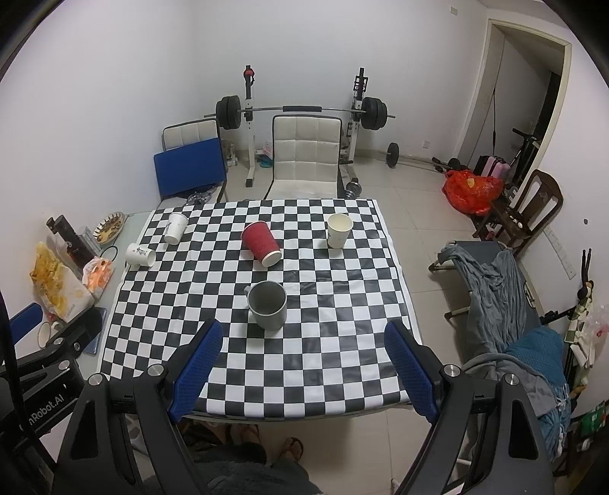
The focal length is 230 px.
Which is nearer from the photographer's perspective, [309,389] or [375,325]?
[309,389]

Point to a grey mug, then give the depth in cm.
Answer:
(267,305), 53.9 cm

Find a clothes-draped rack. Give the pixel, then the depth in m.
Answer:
(502, 289), 1.168 m

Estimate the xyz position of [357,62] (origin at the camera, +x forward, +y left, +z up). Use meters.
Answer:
(1.606, -0.514, 1.865)

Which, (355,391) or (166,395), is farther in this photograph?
(355,391)

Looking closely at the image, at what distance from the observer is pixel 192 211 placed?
2.612 ft

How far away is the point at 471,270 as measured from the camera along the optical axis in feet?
3.939

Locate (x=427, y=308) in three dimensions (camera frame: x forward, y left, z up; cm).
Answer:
(135.9, -81.4, -32.5)

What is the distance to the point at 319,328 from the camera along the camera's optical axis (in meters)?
0.547

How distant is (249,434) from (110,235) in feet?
3.519

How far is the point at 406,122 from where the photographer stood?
2135mm

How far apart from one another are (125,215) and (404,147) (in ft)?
9.208

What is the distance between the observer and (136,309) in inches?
21.46

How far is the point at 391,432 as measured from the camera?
91.8 cm

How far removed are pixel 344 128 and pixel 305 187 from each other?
1.222 m

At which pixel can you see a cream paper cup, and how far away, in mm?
[338,229], 636 mm

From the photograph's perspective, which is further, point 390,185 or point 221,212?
point 390,185

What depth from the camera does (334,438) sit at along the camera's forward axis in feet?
2.994

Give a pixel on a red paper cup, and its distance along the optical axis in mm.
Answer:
[262,243], 619 mm

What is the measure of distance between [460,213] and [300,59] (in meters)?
2.171

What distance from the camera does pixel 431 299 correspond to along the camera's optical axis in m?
1.398
